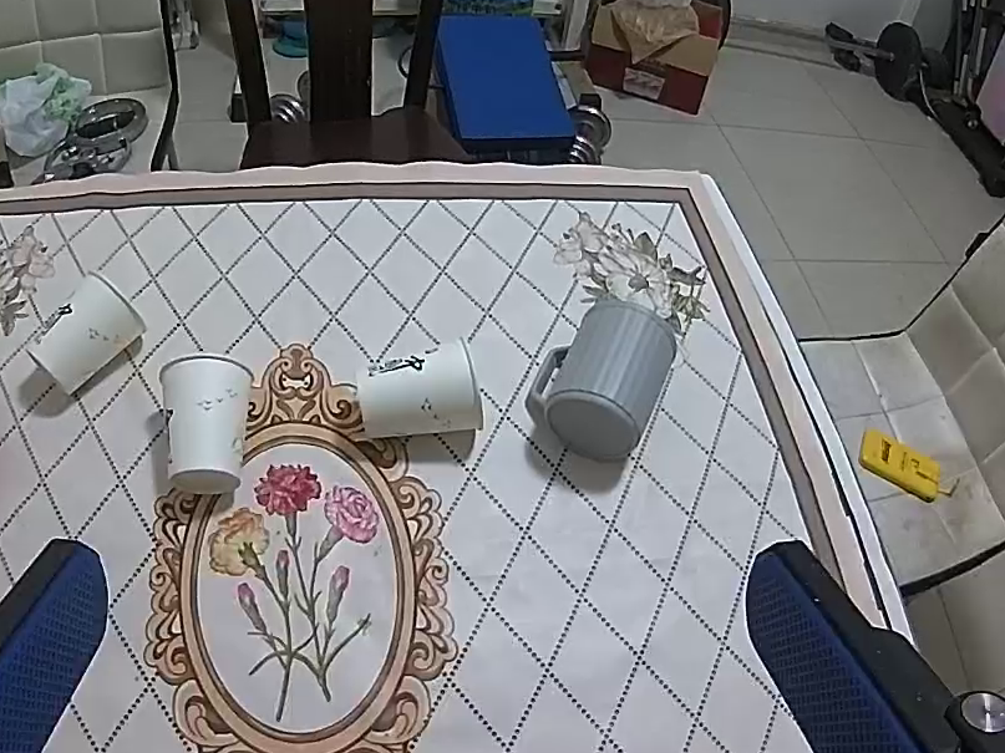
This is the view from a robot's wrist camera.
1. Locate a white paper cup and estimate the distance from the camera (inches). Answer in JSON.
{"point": [203, 422], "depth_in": 21}
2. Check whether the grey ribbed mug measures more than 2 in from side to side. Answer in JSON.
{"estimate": true}
